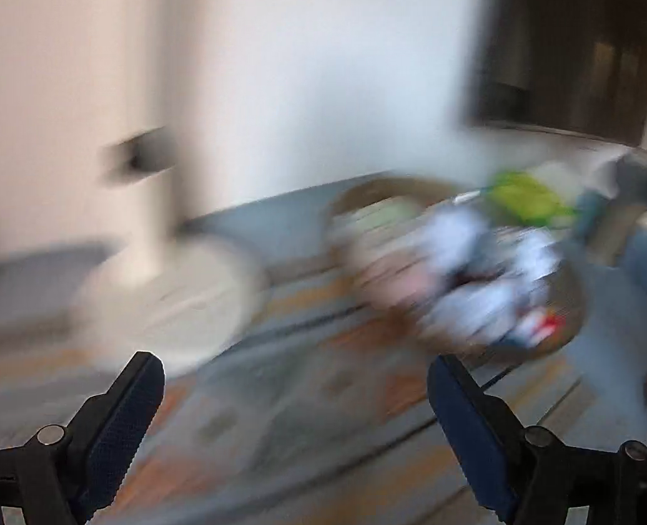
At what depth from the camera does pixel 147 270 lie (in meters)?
0.312

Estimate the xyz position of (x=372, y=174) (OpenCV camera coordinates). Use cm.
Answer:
(6.5, -11.5, 49.1)

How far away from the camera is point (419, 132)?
19.15 inches

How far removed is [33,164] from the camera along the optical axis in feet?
0.882

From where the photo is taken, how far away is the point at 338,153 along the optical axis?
1.456 ft

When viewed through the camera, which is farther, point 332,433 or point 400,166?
point 400,166

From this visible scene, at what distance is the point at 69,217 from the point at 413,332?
0.331 metres

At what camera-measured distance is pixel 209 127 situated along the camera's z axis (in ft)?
1.136

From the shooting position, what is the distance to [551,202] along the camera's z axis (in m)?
0.511

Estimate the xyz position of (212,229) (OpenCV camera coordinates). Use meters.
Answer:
(-0.120, -0.036, 0.403)

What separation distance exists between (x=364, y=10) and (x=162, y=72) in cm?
21.8

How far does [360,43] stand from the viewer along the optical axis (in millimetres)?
366

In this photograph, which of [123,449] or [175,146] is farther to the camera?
[175,146]

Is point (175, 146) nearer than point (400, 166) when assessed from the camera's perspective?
Yes

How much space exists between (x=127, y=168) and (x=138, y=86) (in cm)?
6.4

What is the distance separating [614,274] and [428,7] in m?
0.480

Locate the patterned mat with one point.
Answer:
(271,467)

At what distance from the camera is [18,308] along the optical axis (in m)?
0.272
